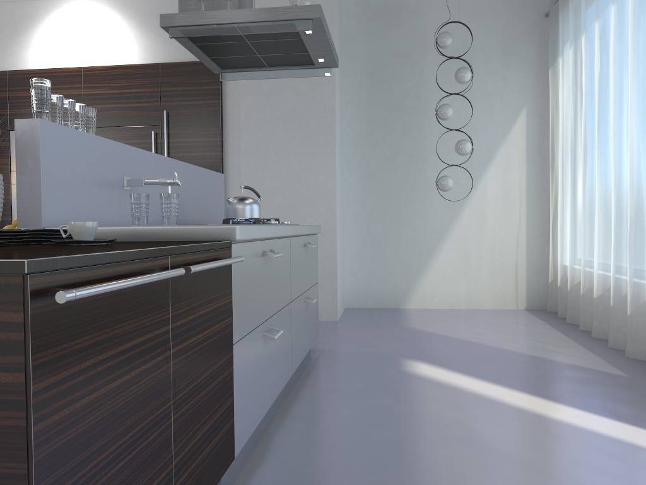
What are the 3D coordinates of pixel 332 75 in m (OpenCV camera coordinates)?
(0.09, -1.57, 5.27)

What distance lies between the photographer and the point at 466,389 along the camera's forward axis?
307 centimetres

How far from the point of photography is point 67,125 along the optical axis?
7.34 feet

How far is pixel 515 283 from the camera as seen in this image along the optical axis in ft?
19.5

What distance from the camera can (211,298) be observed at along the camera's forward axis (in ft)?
5.65

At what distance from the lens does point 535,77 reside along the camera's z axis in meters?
5.86

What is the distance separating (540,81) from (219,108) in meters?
3.34

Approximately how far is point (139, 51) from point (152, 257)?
189 inches

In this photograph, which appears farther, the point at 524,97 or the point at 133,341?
the point at 524,97

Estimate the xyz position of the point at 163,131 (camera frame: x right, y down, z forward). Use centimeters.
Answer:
(-155, -107, 543)

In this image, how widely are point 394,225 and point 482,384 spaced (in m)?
3.09

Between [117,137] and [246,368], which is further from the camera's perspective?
[117,137]

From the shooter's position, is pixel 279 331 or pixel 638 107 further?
pixel 638 107

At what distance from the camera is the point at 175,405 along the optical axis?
4.69 feet

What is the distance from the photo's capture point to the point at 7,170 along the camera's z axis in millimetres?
5649

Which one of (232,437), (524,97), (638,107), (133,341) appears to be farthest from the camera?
(524,97)

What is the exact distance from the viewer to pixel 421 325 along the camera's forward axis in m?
5.05

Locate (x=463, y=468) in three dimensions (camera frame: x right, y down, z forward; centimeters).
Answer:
(52, 84, 207)

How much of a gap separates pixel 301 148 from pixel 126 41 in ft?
6.74

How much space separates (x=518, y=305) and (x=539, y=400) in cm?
323

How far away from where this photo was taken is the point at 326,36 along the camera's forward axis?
334 cm

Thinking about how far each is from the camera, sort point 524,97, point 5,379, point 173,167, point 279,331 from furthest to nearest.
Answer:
point 524,97
point 173,167
point 279,331
point 5,379

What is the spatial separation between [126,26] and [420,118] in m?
3.13
